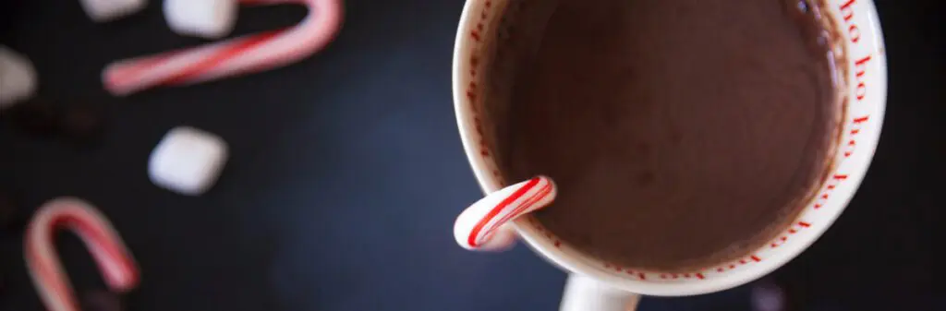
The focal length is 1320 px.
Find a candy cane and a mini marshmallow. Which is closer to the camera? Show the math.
Candy cane: at (501, 214), depth ≈ 20.5 cm
Mini marshmallow: at (187, 161), depth ≈ 29.6 cm
Comparison: 20.5 < 29.6
Answer: candy cane
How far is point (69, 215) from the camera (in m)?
0.300
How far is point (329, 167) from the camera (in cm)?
29.9
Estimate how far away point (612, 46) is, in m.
0.240
